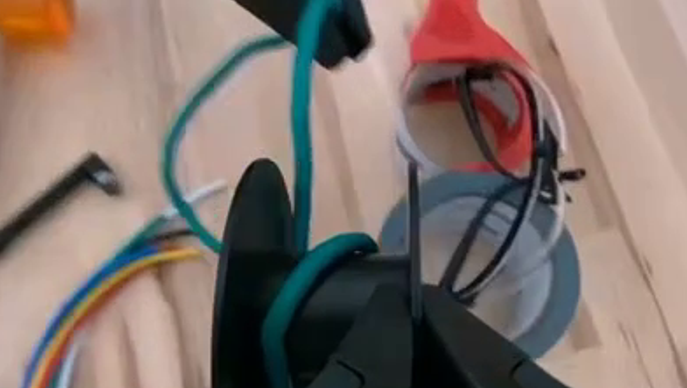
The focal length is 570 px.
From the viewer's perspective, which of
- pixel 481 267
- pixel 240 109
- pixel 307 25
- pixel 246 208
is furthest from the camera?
pixel 240 109

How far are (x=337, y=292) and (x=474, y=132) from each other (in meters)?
0.26

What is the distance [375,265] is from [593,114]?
1.065 ft

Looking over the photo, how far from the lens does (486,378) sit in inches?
2.68

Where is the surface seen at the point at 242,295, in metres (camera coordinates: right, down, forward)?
(-0.020, 0.020, 0.111)

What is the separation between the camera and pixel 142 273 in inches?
14.16

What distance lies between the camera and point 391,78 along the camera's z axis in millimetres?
400

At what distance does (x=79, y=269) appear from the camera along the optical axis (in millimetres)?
361

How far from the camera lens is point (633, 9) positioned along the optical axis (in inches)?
16.28

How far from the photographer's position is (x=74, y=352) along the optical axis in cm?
34.4

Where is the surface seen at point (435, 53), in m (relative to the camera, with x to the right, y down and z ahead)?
(0.054, -0.082, 0.338)

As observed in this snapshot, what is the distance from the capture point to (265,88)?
39.9 cm

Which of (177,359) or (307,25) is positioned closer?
(307,25)

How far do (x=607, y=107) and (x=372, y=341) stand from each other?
368 millimetres

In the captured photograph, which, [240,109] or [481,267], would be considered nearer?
[481,267]

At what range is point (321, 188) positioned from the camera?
37.5 centimetres

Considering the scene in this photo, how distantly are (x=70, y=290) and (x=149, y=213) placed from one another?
68 mm

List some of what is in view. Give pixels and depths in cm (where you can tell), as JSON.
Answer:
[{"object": "table", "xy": [134, 130], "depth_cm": 39.0}, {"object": "grey tape roll", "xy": [547, 288], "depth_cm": 28.0}, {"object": "black round puck", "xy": [256, 288], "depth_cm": 11.6}, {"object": "thin dark cord", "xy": [496, 216]}, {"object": "teal cord", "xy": [304, 118]}]
